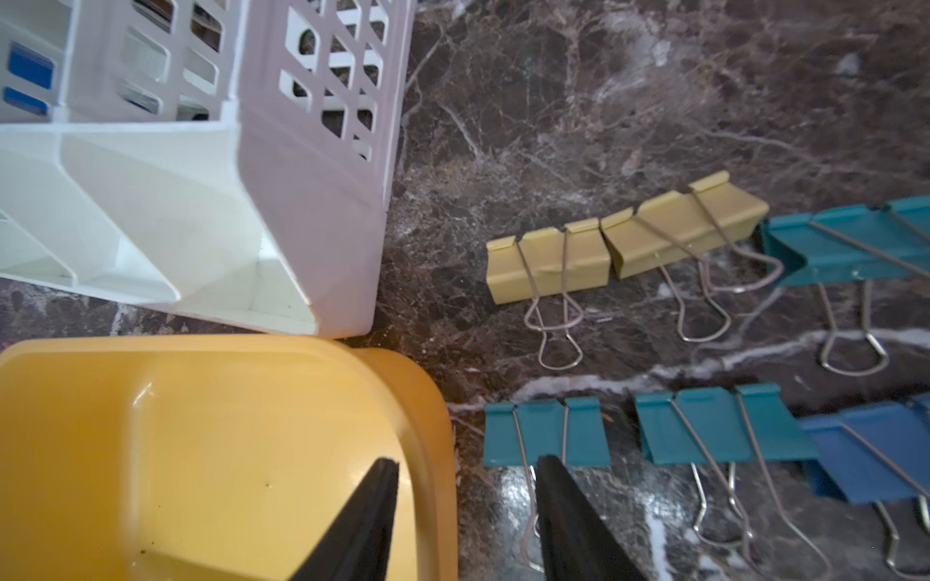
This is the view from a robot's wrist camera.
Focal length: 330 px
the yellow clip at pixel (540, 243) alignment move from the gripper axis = 3.4 cm to the right / 4.1 cm up
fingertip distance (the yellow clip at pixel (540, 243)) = 9.4 cm
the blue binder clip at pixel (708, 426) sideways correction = 9.3 cm to the right
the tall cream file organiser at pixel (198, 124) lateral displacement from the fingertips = 7.8 cm to the left
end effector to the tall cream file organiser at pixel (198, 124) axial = 4.3 cm
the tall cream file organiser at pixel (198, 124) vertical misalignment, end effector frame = 8.6 cm up
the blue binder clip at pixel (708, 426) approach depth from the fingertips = 2.7 cm
